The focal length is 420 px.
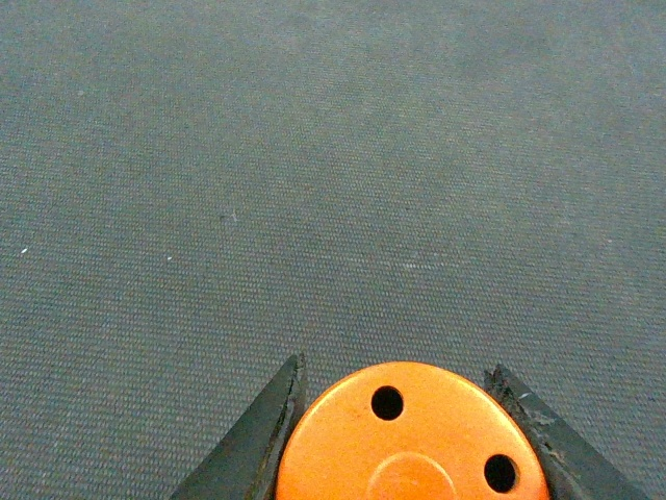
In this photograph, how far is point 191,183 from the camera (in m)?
0.195

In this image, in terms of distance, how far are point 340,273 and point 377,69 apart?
13.8 centimetres

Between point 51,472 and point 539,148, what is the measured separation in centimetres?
24.9

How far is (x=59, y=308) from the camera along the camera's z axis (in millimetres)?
166

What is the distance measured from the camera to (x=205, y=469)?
2.49 inches

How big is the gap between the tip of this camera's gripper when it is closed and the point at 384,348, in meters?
0.061

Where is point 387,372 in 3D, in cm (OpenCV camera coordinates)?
(0.9, 2.1, 7.8)

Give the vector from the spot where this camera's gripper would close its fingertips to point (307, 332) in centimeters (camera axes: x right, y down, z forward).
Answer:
(-2.1, 0.6, 6.1)

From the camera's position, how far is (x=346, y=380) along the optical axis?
0.258ft

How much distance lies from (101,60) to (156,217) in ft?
0.396

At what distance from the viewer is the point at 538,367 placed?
0.159m

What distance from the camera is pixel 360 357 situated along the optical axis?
0.519 feet

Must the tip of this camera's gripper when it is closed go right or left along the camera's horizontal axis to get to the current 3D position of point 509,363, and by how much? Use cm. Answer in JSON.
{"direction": "right", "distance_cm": 5.7}

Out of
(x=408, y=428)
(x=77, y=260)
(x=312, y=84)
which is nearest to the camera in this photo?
(x=408, y=428)

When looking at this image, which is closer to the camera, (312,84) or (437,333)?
(437,333)

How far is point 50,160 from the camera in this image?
20.2 centimetres

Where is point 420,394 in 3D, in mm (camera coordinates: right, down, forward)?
(15, 24, 75)

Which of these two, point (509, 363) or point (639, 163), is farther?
point (639, 163)

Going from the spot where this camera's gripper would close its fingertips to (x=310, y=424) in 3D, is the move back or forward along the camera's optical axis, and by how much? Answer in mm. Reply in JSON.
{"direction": "back", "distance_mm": 28}

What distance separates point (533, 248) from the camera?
0.182 metres

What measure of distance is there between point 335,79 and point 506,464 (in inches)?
8.58

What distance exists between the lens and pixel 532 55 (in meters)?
0.275

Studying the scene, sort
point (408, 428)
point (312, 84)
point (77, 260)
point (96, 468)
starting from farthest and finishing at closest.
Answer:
point (312, 84) > point (77, 260) > point (96, 468) > point (408, 428)

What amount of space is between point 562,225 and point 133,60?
0.246 metres

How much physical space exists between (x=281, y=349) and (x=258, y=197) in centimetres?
7.2

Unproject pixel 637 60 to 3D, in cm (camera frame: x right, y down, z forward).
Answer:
(20.4, -13.5, 28.1)
